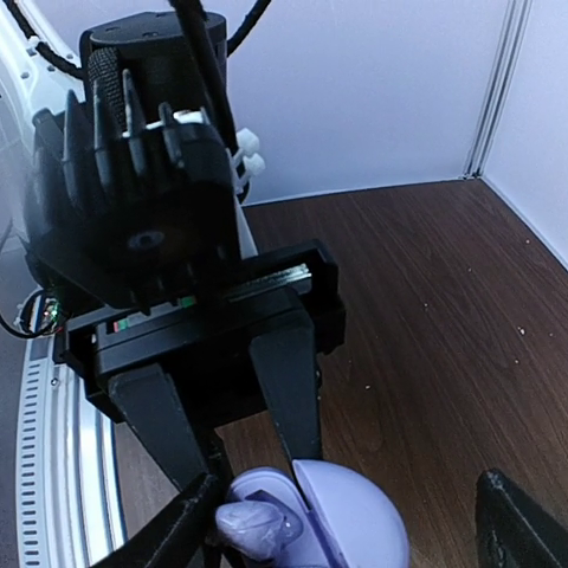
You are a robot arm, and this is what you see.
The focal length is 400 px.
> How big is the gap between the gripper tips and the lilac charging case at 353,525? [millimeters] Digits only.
16
